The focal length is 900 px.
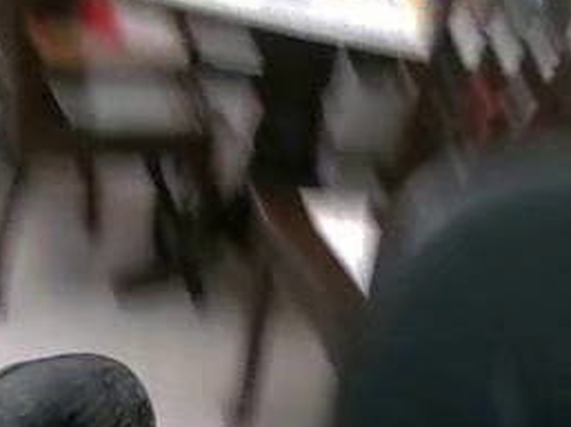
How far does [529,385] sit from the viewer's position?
1.375 feet

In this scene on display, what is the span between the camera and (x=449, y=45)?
0.869 m

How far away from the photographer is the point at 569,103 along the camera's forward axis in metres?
0.930

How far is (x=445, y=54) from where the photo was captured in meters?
0.871

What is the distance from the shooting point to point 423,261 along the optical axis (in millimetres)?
413

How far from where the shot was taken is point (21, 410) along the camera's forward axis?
3.15 inches

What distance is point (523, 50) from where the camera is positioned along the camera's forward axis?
883mm
